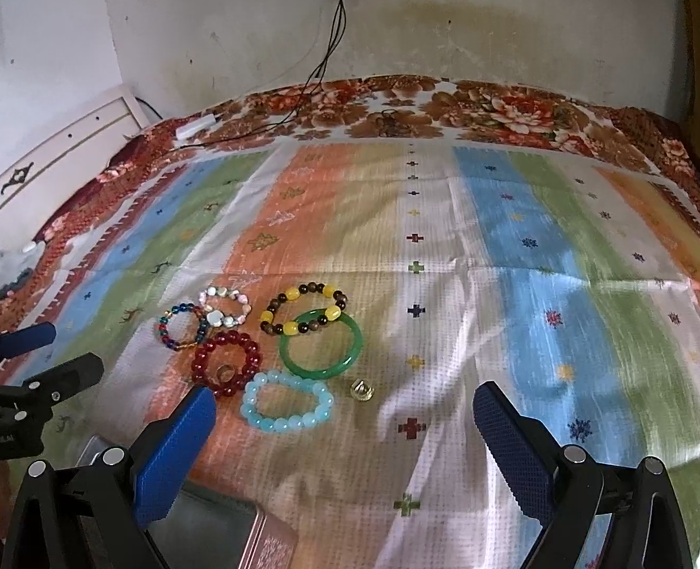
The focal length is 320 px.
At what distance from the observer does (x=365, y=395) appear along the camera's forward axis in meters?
0.239

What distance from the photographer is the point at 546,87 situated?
2.440 ft

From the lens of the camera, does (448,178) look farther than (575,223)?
Yes

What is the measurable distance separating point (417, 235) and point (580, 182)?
0.401 meters

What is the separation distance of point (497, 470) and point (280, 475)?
0.150 metres

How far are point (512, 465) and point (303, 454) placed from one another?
17.1 cm

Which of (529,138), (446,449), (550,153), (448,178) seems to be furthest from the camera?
(529,138)

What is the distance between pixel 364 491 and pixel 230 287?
0.263 metres

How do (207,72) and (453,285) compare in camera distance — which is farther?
(207,72)

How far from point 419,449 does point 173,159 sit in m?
0.909

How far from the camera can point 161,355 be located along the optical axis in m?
0.285

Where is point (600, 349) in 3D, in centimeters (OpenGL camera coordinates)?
(23.8, -5.8, -23.5)

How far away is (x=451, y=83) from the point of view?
77.9 centimetres

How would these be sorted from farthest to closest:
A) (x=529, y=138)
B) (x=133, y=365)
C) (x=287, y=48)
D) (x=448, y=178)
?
(x=287, y=48) > (x=529, y=138) > (x=448, y=178) > (x=133, y=365)

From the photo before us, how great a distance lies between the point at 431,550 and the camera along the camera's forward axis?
0.140 m

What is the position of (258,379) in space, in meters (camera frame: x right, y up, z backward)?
(-0.077, -0.079, -0.256)

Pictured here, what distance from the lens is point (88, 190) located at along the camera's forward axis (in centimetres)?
70.7

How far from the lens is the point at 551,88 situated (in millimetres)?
738

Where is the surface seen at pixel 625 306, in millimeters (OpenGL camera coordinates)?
(307, -20, -264)

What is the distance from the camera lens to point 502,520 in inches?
5.81

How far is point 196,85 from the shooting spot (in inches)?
36.78

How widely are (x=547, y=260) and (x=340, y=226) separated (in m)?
0.261

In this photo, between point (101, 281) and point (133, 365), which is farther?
point (101, 281)
